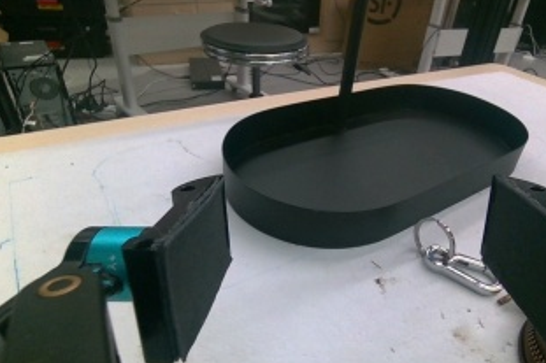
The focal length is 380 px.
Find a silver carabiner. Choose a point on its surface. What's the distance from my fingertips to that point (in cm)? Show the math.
Where the fingertips would meet: at (355, 221), depth ≈ 11.4 cm
Silver carabiner: at (450, 263), depth ≈ 23.9 cm
Forward = object depth − fingertip depth = 23.9 − 11.4 = 12.5 cm
Right of the fingertips ≈ 7.0 cm
Down from the fingertips ≈ 3.5 cm
Straight-line distance = √(forward² + right² + down²) = √(12.5² + 7.0² + 3.5²) = 14.7 cm
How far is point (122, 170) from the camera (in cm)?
29.1
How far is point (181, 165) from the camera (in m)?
0.304
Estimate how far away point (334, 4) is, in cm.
263.9
